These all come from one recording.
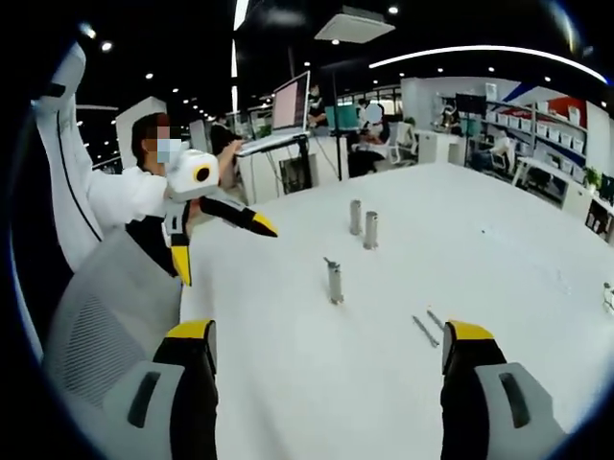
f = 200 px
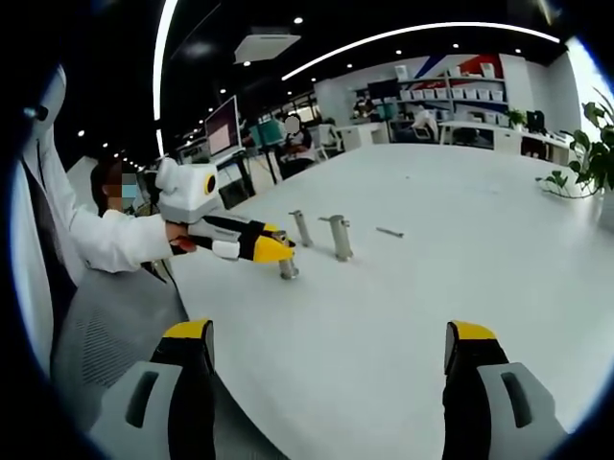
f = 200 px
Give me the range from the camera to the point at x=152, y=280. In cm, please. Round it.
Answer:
28 cm
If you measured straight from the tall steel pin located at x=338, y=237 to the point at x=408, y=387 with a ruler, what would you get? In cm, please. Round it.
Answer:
20 cm
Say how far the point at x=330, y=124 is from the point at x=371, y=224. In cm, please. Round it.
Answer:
351 cm
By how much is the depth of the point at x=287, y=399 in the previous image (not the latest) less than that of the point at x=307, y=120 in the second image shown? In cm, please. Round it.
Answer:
505 cm
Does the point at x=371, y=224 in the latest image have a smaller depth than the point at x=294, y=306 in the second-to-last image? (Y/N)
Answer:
N
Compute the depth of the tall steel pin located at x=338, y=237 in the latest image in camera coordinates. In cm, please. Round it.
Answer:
27 cm
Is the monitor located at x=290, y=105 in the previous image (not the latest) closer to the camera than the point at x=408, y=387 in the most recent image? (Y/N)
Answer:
N
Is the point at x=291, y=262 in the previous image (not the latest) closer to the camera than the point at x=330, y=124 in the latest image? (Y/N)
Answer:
Y
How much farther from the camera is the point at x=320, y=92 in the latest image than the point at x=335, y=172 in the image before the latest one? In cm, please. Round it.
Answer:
266 cm
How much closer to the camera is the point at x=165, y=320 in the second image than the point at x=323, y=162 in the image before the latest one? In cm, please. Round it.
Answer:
193 cm
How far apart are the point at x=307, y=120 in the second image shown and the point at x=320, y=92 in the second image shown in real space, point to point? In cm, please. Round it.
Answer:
100 cm
